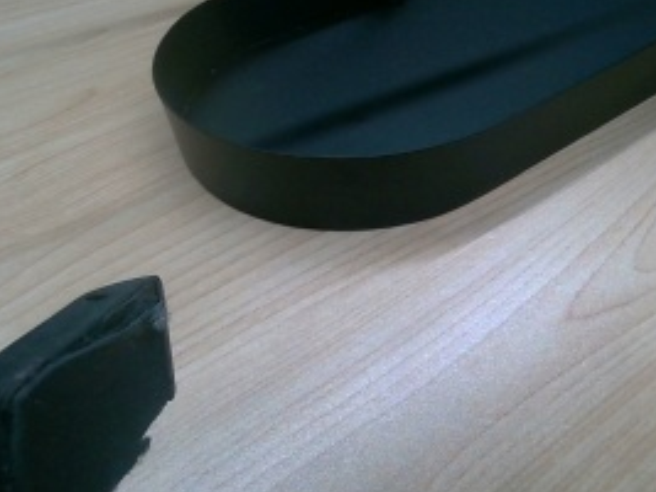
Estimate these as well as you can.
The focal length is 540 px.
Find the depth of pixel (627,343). 14.0 cm
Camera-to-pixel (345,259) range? 17.3 cm
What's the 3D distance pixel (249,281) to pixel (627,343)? 11.3 cm
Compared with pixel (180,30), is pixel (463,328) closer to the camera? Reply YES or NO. YES
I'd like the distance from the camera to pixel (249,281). 17.1 cm
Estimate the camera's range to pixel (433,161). 16.5 cm
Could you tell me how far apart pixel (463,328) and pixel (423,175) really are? 5.0 cm
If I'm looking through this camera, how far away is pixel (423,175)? 16.8 cm
